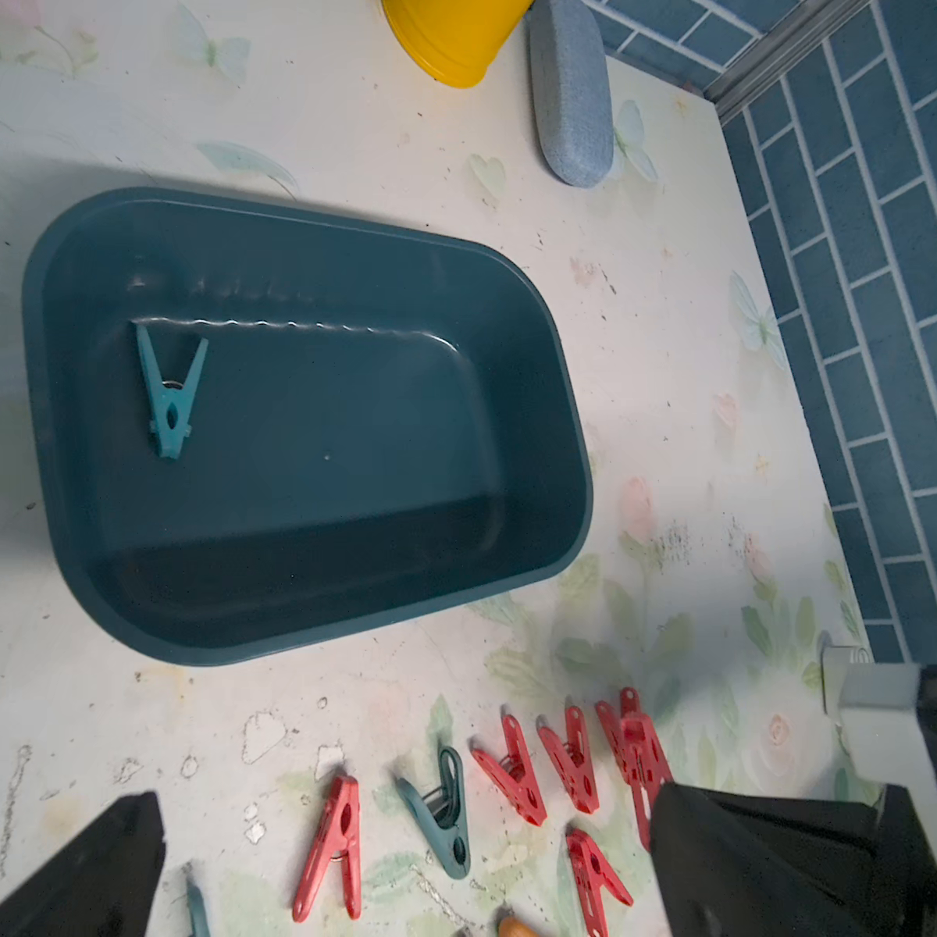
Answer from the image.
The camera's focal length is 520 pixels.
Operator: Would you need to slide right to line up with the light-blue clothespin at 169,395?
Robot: No.
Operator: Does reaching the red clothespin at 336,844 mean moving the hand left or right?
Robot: left
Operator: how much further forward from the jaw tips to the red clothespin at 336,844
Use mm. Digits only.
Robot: 82
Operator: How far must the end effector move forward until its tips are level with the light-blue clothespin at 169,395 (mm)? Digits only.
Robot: 166
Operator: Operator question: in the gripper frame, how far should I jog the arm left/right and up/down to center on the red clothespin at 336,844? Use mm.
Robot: 32 left and 149 down
